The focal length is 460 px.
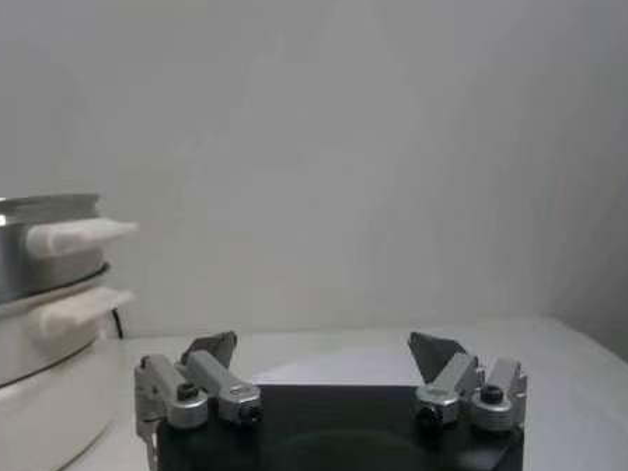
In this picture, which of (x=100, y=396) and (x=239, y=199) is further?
(x=239, y=199)

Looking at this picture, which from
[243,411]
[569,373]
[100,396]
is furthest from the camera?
[569,373]

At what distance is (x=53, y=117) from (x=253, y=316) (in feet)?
1.41

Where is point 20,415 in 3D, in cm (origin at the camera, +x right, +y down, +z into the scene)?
(-21.5, 13.2, 32.8)

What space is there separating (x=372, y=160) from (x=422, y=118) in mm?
91

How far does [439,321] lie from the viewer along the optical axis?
686 mm

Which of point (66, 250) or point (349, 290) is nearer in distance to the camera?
point (66, 250)

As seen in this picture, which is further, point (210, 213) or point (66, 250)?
point (210, 213)

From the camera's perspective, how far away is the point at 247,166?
0.67m

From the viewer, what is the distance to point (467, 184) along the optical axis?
2.157 feet

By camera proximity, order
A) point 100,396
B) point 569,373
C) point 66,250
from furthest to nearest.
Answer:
point 569,373
point 100,396
point 66,250

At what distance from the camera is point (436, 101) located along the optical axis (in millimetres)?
643

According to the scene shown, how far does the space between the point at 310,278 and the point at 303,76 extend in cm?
29.2

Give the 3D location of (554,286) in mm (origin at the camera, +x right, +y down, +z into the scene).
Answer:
(349, 74, 674)

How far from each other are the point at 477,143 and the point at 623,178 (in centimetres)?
20.9

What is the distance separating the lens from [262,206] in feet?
2.22

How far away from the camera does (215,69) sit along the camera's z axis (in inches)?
25.76

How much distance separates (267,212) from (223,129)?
0.14m

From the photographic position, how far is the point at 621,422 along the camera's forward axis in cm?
32.2

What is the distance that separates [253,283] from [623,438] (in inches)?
19.33

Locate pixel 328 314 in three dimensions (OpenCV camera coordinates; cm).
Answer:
(2.1, 11.9, 69.4)

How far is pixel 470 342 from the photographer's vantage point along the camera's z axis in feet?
1.97

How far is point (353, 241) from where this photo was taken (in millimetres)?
677
